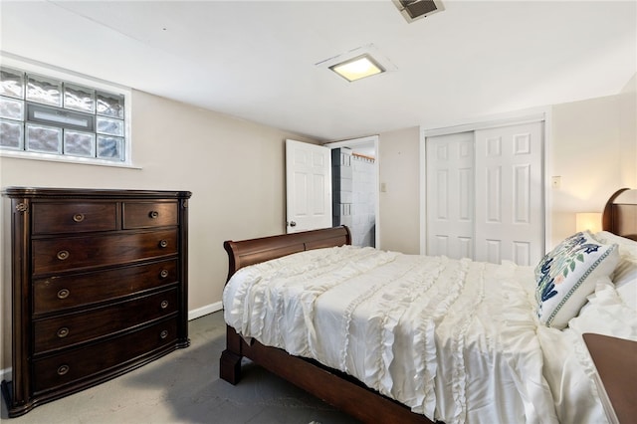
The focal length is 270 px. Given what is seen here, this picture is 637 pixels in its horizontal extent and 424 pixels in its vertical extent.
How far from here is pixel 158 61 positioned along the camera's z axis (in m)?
1.87

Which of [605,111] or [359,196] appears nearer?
[605,111]

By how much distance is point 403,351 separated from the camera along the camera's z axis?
1.07 metres

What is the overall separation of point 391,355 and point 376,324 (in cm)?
12

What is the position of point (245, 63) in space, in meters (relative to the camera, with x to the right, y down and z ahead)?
(-0.51, -1.03, 1.89)

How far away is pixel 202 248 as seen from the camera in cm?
287

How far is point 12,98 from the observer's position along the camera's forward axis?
1843mm

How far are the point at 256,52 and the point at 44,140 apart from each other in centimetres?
167

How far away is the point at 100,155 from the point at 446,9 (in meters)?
2.63

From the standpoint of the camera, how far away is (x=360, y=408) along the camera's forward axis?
1.22 meters

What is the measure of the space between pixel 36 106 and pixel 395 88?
270 cm

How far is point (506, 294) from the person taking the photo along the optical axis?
1.39 metres

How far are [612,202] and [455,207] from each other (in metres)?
1.30

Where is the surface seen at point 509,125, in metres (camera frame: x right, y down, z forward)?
(2.01, -0.91, 2.88)

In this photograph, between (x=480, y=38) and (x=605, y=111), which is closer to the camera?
(x=480, y=38)

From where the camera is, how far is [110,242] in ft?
5.85

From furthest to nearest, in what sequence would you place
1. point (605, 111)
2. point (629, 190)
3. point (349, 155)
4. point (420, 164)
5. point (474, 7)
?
point (349, 155)
point (420, 164)
point (605, 111)
point (629, 190)
point (474, 7)

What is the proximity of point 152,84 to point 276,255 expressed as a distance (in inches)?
68.1

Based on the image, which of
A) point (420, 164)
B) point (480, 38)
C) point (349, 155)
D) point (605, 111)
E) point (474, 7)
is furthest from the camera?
point (349, 155)

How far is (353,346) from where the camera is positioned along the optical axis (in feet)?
3.91

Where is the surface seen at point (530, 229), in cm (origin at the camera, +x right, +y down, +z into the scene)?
(216, 18, 279)

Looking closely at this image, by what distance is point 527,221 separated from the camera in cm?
281

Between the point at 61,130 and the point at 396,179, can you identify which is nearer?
the point at 61,130
